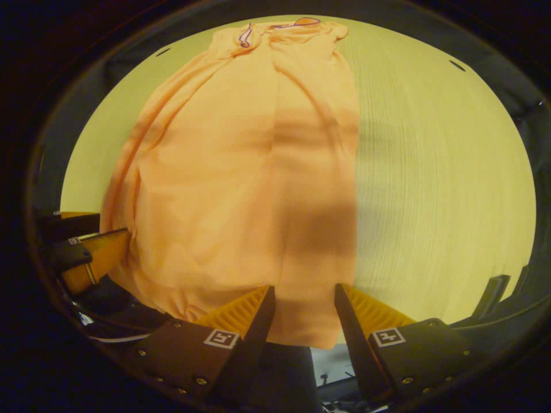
> From where this photo was taken, how far away is the surface at (391,106)?
A. 57.7 cm
B. 26.8 cm
C. 124.4 cm
D. 12.4 cm
D
> What is the depth value of the surface at (164,174)?
A. 13.9 cm
B. 26.1 cm
A
> How far is the surface at (249,268) from where the picture was taken?
A. 12.7 cm
B. 24.6 cm
C. 6.5 cm
A
> From this vantage point, how far off is the surface at (394,124)?
A. 5.8 cm
B. 12.2 cm
C. 25.8 cm
D. 54.5 cm
B
> Need to know the nearer one: the surface at (281,181) or the surface at (353,302).
A. the surface at (353,302)
B. the surface at (281,181)
A
> So how far away from us is the surface at (371,230) in this picture?
A. 18.9 cm
B. 47.9 cm
C. 30.1 cm
D. 11.9 cm
D
> What's the length of the vector from the surface at (353,302) to the surface at (249,268)?
A. 12.5 cm
B. 7.7 cm
C. 2.9 cm
D. 4.7 cm
B
> What is the distance between the surface at (164,174) and the surface at (394,124), measured point to point?
A. 3.1 cm
B. 20.7 cm
C. 11.0 cm
D. 5.9 cm
B
